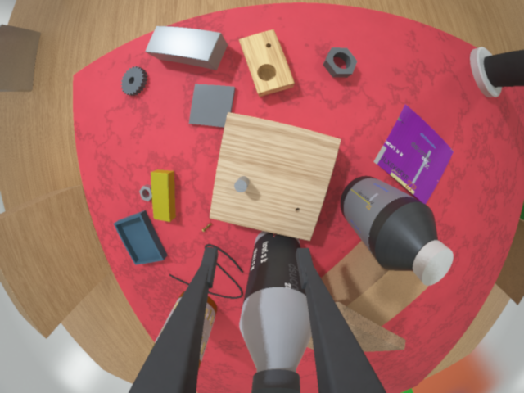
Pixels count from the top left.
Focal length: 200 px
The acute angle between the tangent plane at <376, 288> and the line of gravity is 89°.
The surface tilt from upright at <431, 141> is 82°.
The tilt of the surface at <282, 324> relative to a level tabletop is 66°.
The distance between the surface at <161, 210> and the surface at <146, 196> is 1.4 in.
